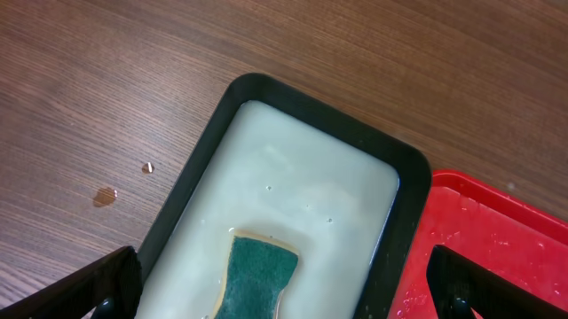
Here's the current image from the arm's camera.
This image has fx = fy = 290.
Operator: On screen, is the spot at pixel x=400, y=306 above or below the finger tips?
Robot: below
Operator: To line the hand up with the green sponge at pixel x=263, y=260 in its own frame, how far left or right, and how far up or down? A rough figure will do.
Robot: 2 centimetres left and 11 centimetres down
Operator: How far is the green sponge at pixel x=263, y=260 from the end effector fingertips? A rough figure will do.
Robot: 16 centimetres
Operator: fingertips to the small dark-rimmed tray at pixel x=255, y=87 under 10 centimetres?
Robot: nope
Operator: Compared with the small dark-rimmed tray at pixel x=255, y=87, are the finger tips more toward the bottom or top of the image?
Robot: bottom
